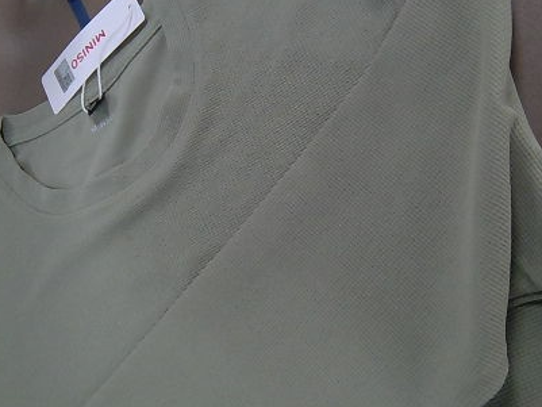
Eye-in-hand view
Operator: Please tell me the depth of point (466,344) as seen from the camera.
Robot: 30 cm
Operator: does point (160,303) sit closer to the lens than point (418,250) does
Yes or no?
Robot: no
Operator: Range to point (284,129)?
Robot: 37 cm
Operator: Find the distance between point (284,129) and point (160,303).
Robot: 14 cm
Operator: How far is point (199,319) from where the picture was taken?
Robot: 38 cm
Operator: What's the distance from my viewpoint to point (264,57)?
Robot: 39 cm
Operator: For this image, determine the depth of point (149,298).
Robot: 40 cm
